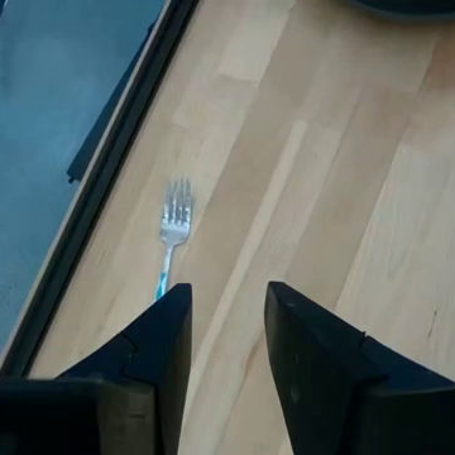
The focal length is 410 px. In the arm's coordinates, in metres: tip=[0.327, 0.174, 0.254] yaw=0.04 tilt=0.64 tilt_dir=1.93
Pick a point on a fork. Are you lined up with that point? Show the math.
Fork: at (177, 210)
Spot straight below the gripper: (275, 327)
Offset right in the picture ≈ -0.087 m
Offset up in the picture ≈ 0.111 m
Picture right, in the arm's axes = (cos(yaw), sin(yaw)) = (cos(0.04), sin(0.04)) = (0.999, 0.040)
Picture up, in the arm's axes = (-sin(yaw), cos(yaw)) = (-0.040, 0.999)
Move = offset right × picture right + offset up × picture up = -0.087 × (0.999, 0.040) + 0.111 × (-0.040, 0.999) = (-0.091, 0.107) m
Goal = tip + move = (0.327, 0.174) + (-0.091, 0.107) = (0.236, 0.281) m
Length of the move = √((-0.091)² + 0.107²) = 0.140 m
Lined up (within 0.02 m)? 0.140 ≥ 0.02, so no
